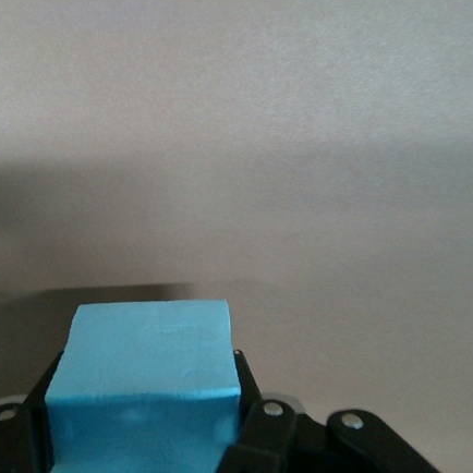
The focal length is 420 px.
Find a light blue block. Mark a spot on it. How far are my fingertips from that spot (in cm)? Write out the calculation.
Where the fingertips would meet: at (151, 366), depth ~ 16.4 cm
Light blue block: at (144, 391), depth ~ 12.0 cm
Ahead = object depth - fingertip depth = 12.0 - 16.4 = -4.4 cm
Right of the fingertips ~ 0.1 cm
Down from the fingertips ~ -0.9 cm
Total distance = sqrt(ahead**2 + right**2 + down**2) = sqrt((-4.4)**2 + 0.1**2 + (-0.9)**2) = 4.5 cm
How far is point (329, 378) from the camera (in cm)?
22.4
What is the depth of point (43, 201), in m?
0.204
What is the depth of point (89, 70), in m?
0.194
